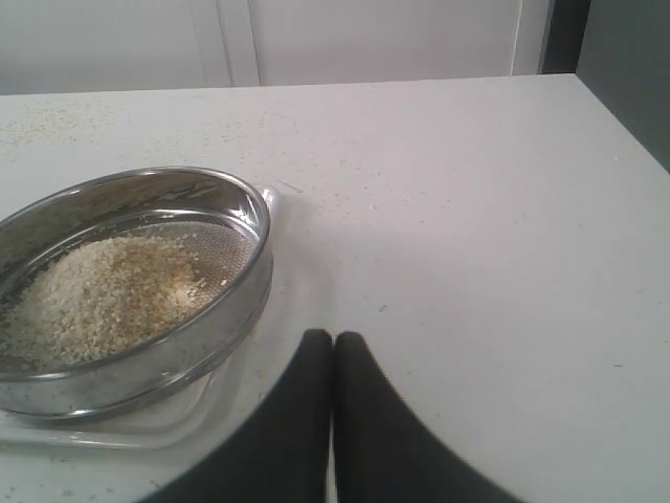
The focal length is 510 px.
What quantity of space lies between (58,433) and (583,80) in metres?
0.68

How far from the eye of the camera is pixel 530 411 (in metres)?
0.30

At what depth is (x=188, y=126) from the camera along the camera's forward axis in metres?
0.63

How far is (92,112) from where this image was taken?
2.255 feet

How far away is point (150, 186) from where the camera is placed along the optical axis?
415 mm

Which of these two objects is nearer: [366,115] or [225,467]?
[225,467]

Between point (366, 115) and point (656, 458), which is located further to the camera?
point (366, 115)

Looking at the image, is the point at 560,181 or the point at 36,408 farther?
the point at 560,181

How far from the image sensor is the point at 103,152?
0.59 m

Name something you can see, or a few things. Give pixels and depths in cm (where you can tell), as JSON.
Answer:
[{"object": "grains", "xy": [93, 293], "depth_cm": 36.7}, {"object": "sieve", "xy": [254, 224]}, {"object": "tray", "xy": [127, 431], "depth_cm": 30.0}]

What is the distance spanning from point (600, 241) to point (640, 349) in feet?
0.35

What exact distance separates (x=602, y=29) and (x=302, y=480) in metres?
0.70

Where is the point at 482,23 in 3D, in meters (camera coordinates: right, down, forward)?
(0.214, -0.296, 0.750)

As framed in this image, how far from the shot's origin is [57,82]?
0.81m

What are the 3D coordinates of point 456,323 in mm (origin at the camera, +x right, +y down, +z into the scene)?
(84, 64, 351)

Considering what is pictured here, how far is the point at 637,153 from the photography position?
509mm

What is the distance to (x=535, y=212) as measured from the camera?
0.45 m

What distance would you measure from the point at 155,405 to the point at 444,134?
0.40 metres
